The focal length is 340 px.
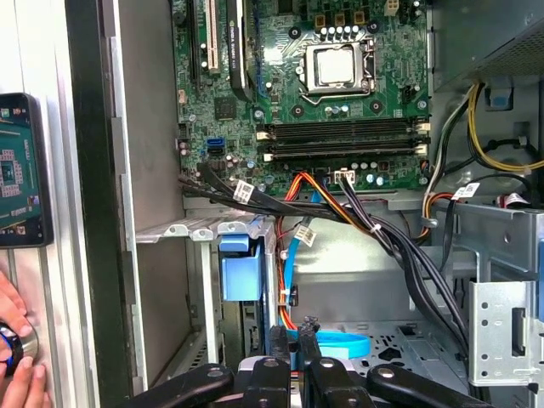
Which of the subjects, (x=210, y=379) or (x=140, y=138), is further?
(x=140, y=138)

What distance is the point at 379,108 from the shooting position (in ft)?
1.06

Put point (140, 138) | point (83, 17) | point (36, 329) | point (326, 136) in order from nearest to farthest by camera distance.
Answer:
1. point (83, 17)
2. point (140, 138)
3. point (326, 136)
4. point (36, 329)

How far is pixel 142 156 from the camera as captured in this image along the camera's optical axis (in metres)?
0.25

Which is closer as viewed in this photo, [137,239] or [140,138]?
[137,239]

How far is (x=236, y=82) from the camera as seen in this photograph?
0.27 metres

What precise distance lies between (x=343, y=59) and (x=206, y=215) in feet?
0.68

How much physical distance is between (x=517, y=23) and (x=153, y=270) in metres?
0.30

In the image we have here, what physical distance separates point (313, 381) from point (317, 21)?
0.32 m

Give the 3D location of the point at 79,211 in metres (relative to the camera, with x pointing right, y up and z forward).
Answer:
(-0.215, -0.004, 0.373)

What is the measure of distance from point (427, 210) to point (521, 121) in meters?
0.14

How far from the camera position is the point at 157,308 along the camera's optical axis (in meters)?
0.27

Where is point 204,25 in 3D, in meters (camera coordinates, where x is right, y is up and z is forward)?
(-0.066, 0.179, 0.327)

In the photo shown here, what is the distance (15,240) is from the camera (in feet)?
1.21

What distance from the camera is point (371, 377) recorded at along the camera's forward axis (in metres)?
0.11

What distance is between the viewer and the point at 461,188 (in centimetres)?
26.5

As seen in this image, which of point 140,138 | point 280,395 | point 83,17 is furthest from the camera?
point 140,138

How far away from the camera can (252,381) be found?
100 mm

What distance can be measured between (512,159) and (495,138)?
2.6cm

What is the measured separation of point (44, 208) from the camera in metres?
0.36

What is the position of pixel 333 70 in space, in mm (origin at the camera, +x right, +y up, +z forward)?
(59, 131, 319)

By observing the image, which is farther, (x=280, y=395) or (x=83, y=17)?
(x=83, y=17)

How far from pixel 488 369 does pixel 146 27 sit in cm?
34.1
